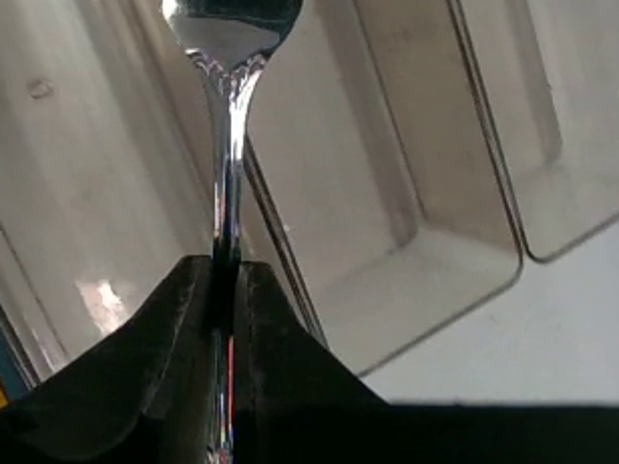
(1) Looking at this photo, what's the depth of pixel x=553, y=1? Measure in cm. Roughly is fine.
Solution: 33 cm
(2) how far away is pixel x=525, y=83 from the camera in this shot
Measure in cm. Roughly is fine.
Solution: 33 cm
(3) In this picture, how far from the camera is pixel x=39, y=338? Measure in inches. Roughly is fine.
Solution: 10 in
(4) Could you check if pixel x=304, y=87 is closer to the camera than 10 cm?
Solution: no
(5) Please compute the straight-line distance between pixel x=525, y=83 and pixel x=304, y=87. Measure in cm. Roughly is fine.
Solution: 10 cm
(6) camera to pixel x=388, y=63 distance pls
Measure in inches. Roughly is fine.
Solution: 12 in
